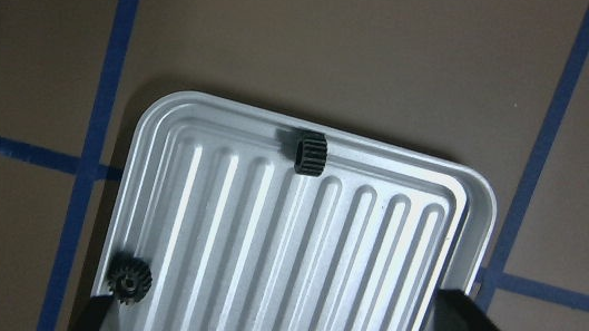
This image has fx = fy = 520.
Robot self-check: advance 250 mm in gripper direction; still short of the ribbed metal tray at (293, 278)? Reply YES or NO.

NO.

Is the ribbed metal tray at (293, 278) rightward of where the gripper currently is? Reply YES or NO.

YES.

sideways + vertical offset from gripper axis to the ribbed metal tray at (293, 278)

Right by 21 mm, down by 47 mm.

